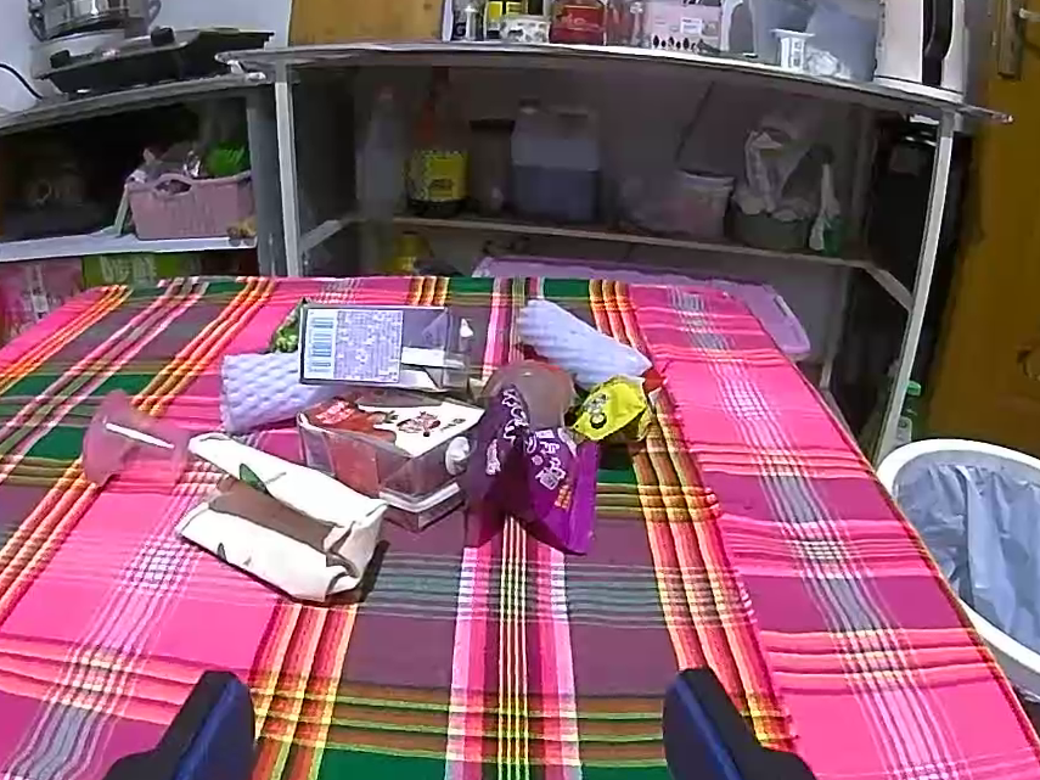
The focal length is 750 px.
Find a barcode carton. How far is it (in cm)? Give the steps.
Location: (370, 346)
Edges: (299, 339), (473, 354)
Apparent size = sqrt((473 - 299)^2 + (354 - 339)^2) = 175 px
Real size ≈ 8.0 cm
Depth = focal length * real size / apparent size = 750 * 8.0 / 175 = 34.3 cm
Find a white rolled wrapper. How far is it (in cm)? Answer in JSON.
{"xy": [285, 522], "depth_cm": 28.0}
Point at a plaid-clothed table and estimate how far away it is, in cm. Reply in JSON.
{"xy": [473, 680], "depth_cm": 23.8}
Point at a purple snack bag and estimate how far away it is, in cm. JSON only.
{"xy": [534, 473], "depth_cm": 29.1}
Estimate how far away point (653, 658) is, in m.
0.244
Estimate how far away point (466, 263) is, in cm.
143.5
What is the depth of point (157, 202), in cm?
109.9
